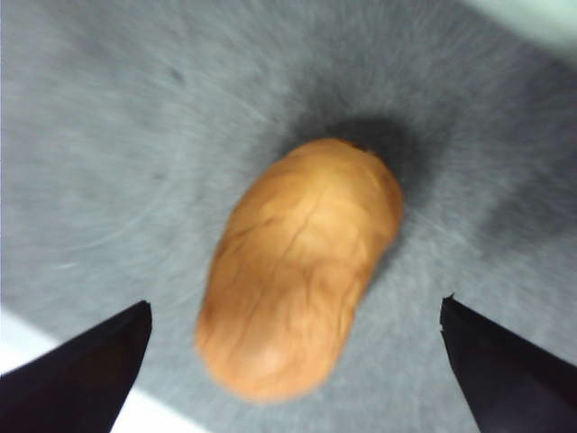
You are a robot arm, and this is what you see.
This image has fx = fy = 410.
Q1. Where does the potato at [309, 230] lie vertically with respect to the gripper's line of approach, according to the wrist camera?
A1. up by 0.03 metres

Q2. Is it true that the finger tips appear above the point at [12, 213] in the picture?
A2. no

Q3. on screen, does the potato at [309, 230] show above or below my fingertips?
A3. above

